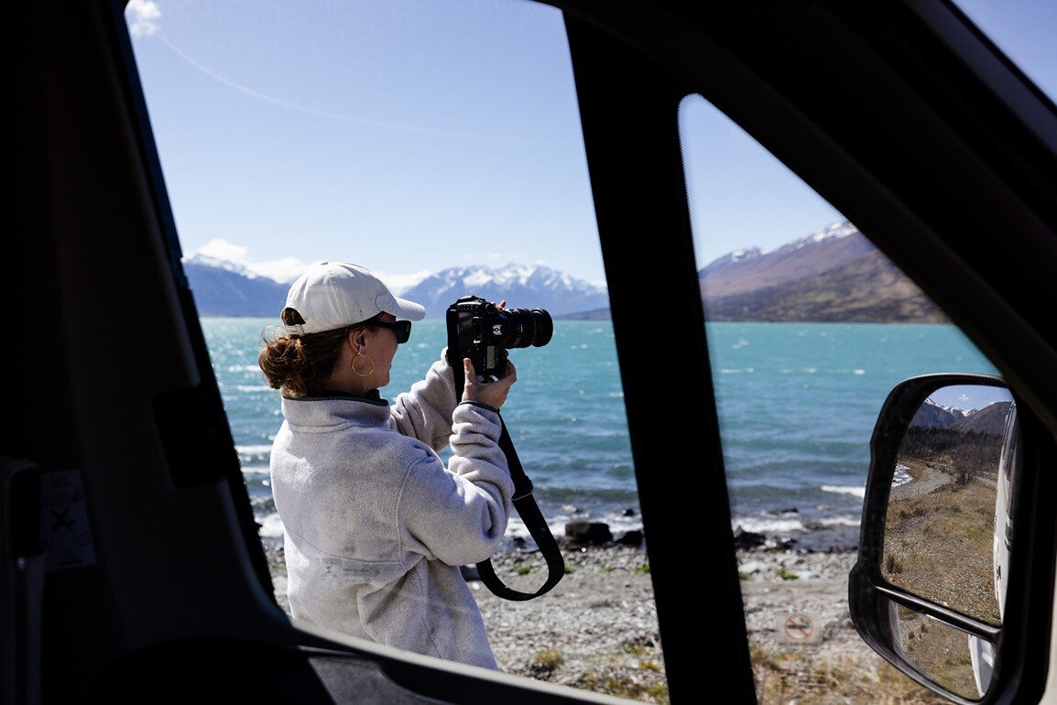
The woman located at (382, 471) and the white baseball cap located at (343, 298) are 0.36 m apart.
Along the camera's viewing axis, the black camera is 2.23 m out.
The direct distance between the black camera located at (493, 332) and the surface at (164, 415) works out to 0.62 m.
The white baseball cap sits 2.31 m from the camera.
